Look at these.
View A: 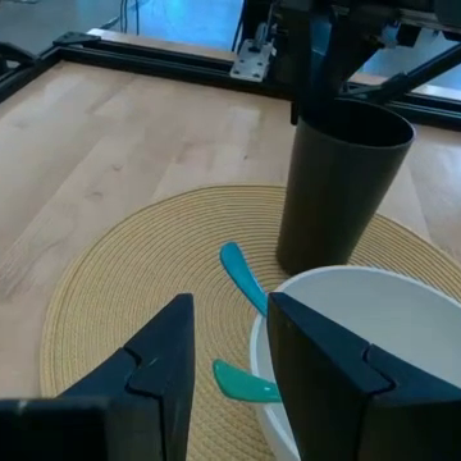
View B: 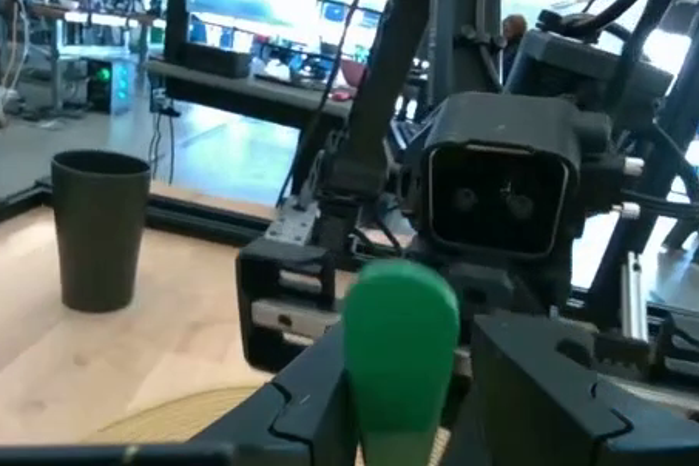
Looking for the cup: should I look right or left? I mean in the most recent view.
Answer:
Left
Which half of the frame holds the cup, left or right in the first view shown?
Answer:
Right
